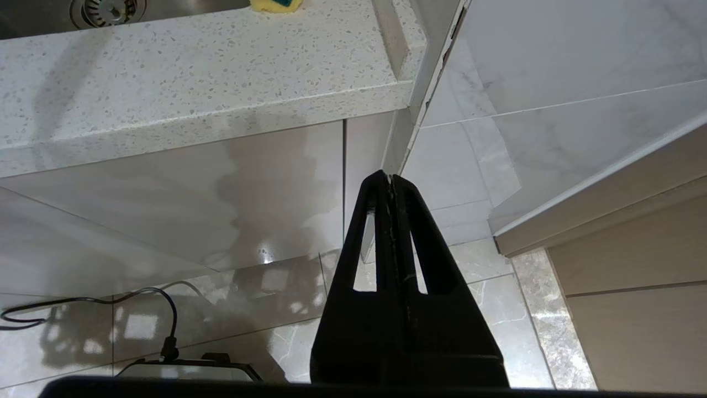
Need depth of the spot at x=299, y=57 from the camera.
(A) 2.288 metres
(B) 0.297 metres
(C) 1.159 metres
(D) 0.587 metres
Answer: (B)
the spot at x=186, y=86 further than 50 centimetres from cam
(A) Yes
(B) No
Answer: (B)
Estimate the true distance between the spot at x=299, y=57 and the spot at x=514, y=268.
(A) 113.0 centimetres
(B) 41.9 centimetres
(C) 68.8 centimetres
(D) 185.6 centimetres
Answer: (A)
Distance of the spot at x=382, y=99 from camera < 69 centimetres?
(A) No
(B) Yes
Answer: (B)
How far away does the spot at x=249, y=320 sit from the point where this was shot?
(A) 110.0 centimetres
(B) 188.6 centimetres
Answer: (A)
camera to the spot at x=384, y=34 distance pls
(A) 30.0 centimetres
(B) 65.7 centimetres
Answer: (A)
